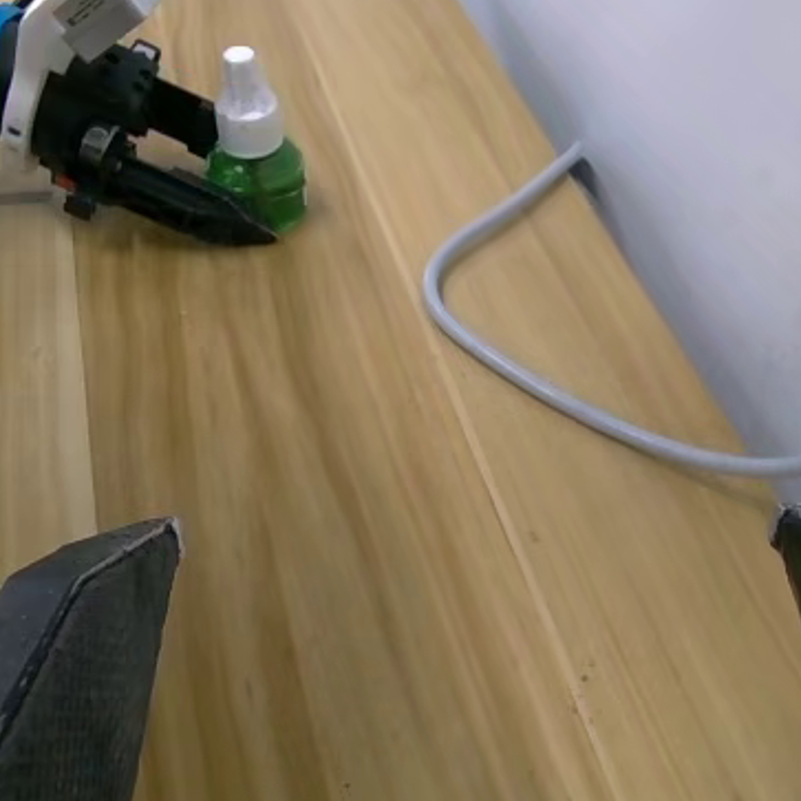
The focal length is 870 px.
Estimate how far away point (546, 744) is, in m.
0.264
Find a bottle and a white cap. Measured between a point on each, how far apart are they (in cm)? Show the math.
Bottle: at (254, 164), depth ≈ 38.3 cm
White cap: at (248, 109), depth ≈ 36.7 cm
Difference in the image plane ≈ 1.8 cm
Depth difference = 38.3 - 36.7 = 1.6 cm
Total distance = √(difference in the image plane² + depth difference²) = √(1.8² + 1.6²) = 2.4 cm
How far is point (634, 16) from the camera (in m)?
0.403
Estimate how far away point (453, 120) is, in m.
0.467
